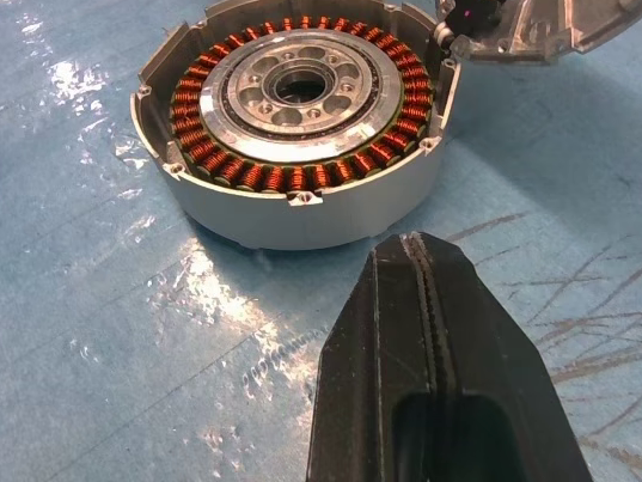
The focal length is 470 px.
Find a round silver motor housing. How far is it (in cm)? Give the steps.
Pixel: (336, 215)
Edge pixels: (133, 117), (447, 117)
Size in the image = 447 - 133 = 314 px
Physical size ~ 8.8 cm
Distance from the camera = focal length * physical size / size in the image = 470 * 8.8 / 314 = 13.2 cm
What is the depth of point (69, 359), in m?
0.12
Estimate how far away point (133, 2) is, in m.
0.23
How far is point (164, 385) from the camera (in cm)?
12.0
